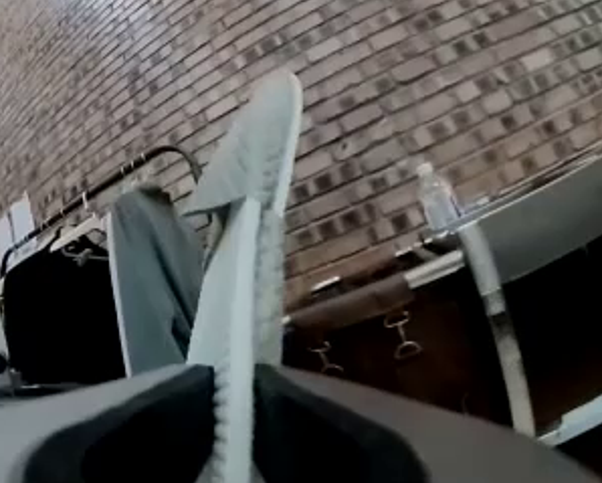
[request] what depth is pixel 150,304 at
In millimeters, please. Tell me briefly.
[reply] Looks like 458 millimeters.
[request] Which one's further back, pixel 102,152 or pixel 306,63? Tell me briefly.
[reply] Pixel 102,152 lies farther out.
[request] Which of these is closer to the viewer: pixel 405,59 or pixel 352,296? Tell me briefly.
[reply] Pixel 352,296.
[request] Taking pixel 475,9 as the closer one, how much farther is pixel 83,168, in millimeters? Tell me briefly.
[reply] 298 millimeters more distance.
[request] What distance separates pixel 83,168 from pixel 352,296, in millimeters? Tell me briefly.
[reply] 1204 millimeters or so.
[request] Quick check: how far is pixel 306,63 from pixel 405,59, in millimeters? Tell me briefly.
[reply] It's about 287 millimeters.
